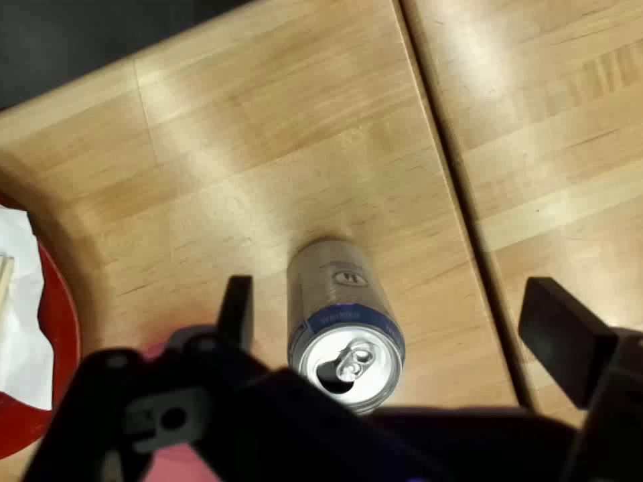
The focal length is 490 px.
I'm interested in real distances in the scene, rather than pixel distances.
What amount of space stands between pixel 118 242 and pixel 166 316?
2.62 inches

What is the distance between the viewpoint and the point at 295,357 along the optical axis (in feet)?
0.861

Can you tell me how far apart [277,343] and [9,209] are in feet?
0.683

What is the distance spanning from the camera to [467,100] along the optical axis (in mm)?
341

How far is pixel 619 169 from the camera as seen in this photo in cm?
35.9

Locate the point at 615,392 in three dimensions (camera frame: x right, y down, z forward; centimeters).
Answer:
(5.4, 2.8, 9.4)

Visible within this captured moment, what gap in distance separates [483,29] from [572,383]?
263 mm

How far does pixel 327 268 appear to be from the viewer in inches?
12.22

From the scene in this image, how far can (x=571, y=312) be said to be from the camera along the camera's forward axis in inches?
5.35

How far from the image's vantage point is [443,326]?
38.8 cm

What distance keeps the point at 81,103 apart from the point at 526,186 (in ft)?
1.029

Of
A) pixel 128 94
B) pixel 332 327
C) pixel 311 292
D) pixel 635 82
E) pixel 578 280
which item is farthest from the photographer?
pixel 578 280

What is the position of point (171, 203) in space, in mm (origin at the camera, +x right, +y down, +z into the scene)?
(-106, -26, 344)

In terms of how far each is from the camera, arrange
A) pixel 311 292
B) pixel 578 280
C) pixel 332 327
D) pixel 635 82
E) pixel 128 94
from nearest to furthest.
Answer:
pixel 332 327 < pixel 311 292 < pixel 128 94 < pixel 635 82 < pixel 578 280

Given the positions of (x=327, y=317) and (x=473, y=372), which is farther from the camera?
(x=473, y=372)

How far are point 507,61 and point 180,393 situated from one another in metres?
0.313

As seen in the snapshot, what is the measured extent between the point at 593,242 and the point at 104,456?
381 mm

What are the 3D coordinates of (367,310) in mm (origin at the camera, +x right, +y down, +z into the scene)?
(24, 37, 263)

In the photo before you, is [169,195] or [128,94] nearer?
[128,94]

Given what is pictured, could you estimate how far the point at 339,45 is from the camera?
0.321m

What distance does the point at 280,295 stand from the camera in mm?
370

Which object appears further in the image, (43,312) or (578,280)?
(578,280)

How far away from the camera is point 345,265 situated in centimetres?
31.4
